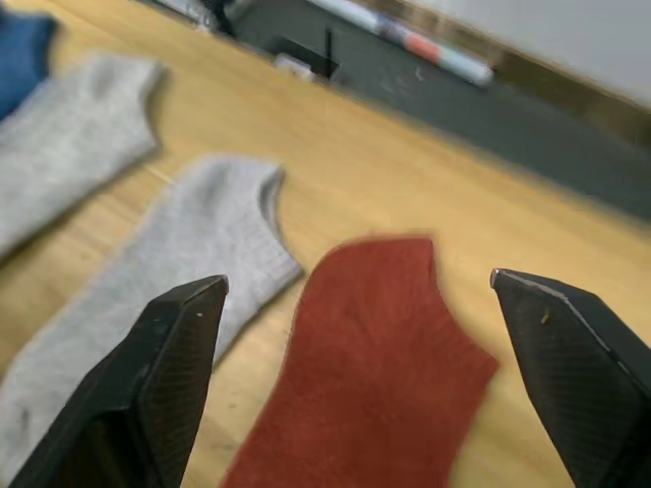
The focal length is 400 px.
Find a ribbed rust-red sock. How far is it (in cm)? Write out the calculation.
Location: (373, 402)
Edge pixels: (288, 347), (469, 423)
Size in the image = sqrt((469 - 288)**2 + (423 - 347)**2) = 196 px
True size ~ 9.5 cm
Depth = focal length * true size / size in the image = 400 * 9.5 / 196 = 19.4 cm
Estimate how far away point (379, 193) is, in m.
0.24
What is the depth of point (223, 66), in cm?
28.7
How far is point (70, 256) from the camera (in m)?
0.24
